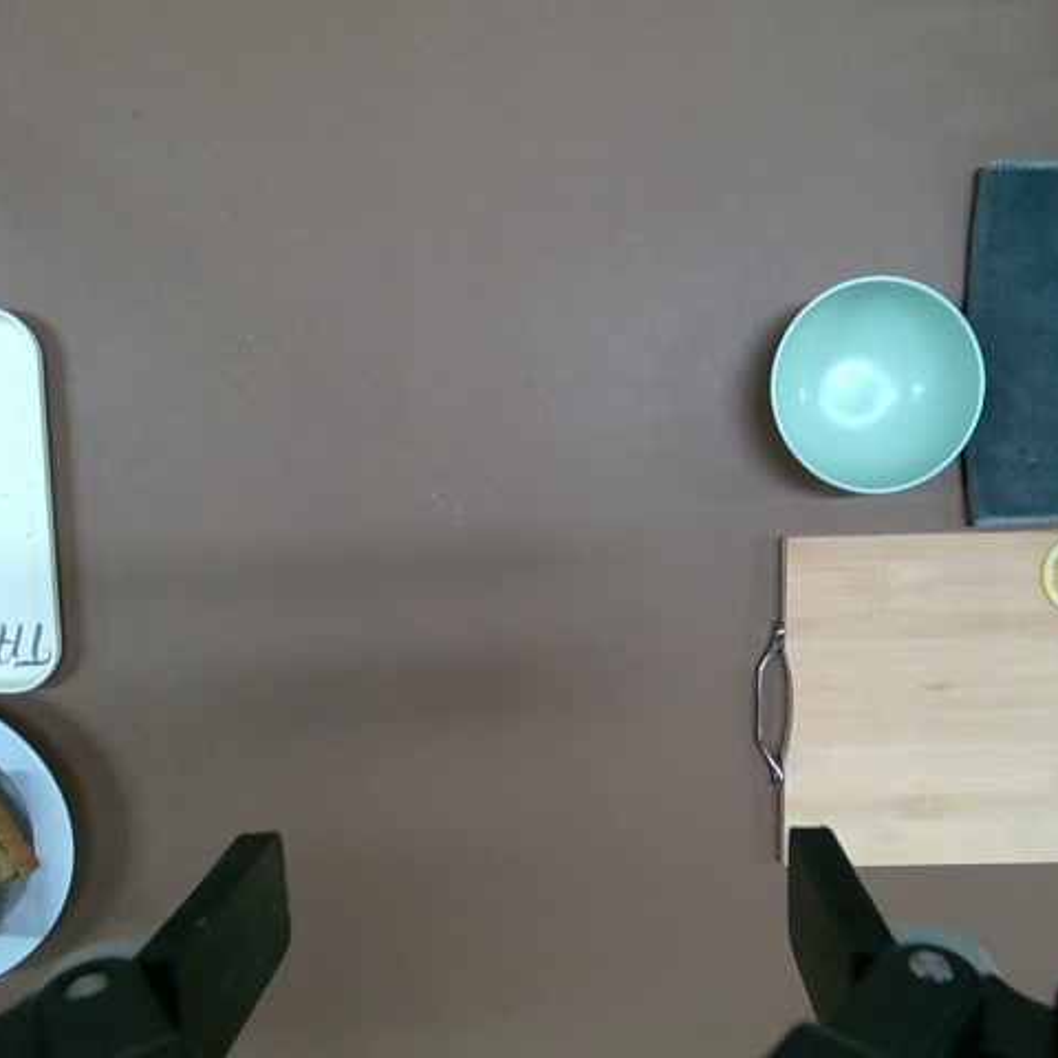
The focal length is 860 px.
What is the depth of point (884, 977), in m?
0.103
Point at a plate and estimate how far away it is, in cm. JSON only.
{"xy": [20, 913], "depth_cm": 59.1}
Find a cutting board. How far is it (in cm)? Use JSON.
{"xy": [959, 710], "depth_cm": 59.2}
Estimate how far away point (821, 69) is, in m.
0.556
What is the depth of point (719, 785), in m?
0.607
